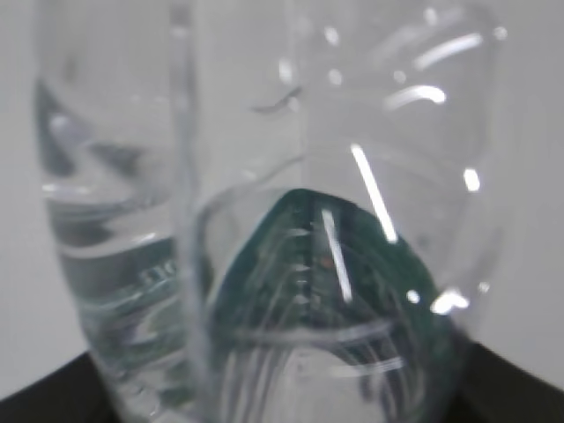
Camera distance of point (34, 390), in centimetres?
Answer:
Around 6.7 centimetres.
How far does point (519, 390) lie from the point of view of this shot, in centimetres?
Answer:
I'd estimate 6.5 centimetres.
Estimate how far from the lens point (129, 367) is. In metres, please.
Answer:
Somewhere near 0.075 metres.
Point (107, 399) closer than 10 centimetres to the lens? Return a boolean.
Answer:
true
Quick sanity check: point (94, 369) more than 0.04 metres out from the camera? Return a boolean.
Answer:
true
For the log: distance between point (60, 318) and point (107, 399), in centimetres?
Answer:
Around 11.2 centimetres.
